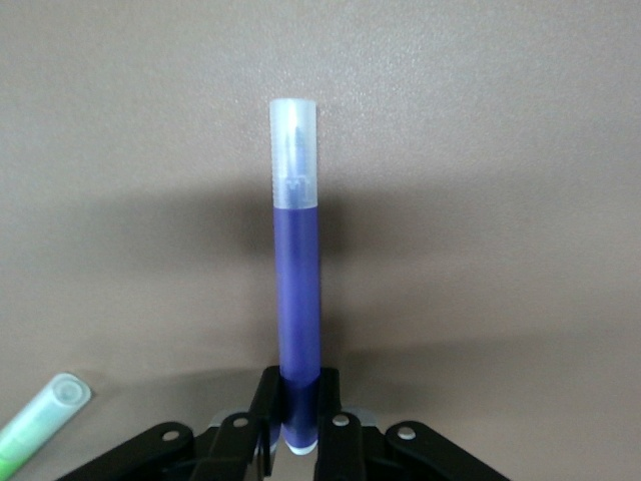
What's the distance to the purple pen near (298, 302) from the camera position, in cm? 13.3 cm
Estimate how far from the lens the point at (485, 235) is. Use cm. 14.2 cm
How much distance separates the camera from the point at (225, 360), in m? 0.154 m
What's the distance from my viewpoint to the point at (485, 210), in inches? 5.5 in
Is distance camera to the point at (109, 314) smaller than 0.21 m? yes
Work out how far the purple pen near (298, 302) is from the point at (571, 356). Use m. 0.111 m
